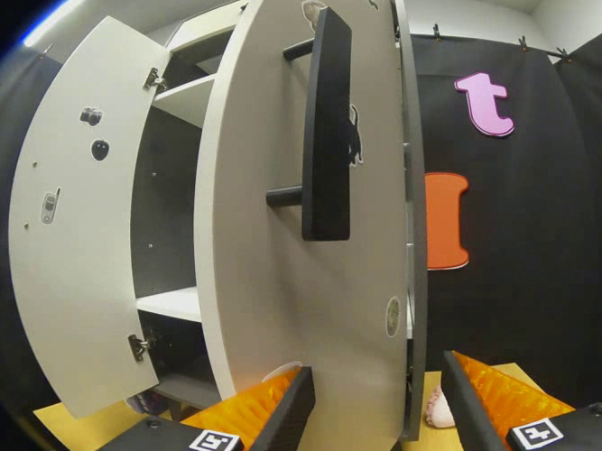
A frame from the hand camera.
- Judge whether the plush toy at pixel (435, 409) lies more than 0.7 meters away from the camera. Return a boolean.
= false
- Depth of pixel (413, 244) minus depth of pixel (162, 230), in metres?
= -0.254
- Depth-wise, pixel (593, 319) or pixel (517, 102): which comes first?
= pixel (593, 319)
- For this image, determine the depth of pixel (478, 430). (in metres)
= 0.058
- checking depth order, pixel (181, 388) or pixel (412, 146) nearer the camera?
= pixel (412, 146)
